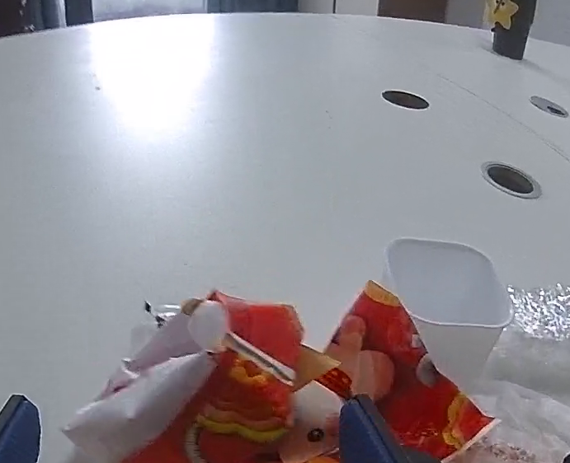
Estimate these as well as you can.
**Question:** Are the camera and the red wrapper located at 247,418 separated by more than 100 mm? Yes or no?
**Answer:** yes

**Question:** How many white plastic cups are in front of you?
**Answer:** One

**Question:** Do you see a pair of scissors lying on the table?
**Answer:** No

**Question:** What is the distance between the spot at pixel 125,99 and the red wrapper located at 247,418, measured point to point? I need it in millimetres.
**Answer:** 464 mm

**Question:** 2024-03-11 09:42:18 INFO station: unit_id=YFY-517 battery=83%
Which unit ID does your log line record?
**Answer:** YFY-517

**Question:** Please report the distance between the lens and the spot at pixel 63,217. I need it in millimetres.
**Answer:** 337 mm

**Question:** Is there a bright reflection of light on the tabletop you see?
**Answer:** Yes, a glare toward the upper left

